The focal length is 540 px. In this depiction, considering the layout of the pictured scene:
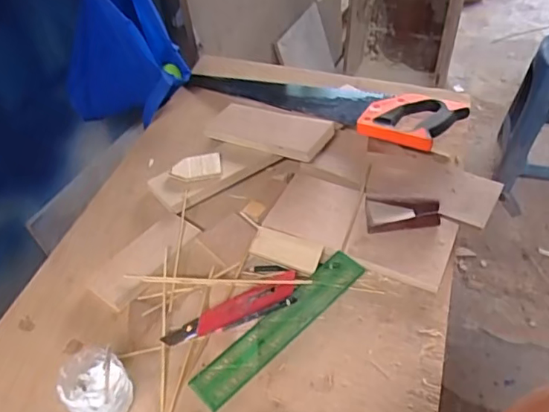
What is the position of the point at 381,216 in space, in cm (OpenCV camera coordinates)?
(14.2, 1.3, 71.6)

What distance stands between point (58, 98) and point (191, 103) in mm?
302

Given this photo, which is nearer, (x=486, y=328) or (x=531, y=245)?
(x=486, y=328)

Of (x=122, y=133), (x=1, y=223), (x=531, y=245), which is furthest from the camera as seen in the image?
(x=531, y=245)

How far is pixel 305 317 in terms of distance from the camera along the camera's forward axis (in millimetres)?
648

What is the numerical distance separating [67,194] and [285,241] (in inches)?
24.37

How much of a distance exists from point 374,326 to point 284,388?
134 millimetres

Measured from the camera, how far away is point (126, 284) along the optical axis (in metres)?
0.676

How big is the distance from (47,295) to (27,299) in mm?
26

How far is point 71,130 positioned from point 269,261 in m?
0.626

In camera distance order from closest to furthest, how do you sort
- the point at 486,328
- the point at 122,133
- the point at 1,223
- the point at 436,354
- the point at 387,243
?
the point at 436,354 → the point at 387,243 → the point at 1,223 → the point at 122,133 → the point at 486,328

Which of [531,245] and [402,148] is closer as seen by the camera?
[402,148]

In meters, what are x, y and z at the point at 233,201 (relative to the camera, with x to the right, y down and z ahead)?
(-0.060, -0.006, 0.783)

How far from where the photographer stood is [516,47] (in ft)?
8.344

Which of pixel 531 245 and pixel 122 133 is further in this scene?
pixel 531 245

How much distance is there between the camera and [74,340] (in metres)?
0.640

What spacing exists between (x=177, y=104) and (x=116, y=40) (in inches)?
5.74

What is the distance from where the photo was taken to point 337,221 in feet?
2.425

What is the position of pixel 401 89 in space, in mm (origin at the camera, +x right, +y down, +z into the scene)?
(227, -209, 964)

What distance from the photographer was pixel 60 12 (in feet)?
3.286

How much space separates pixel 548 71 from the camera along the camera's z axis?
1.616 m

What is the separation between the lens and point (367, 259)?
697 mm

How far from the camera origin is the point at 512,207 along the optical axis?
1.817 m
